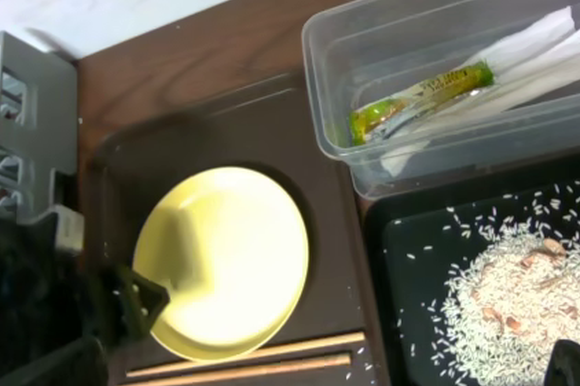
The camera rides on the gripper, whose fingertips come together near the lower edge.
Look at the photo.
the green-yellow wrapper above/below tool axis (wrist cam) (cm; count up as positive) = +0.6
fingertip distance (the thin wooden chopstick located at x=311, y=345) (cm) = 30.9
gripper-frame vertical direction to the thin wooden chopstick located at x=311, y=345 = down
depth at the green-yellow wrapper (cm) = 39.5
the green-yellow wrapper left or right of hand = right
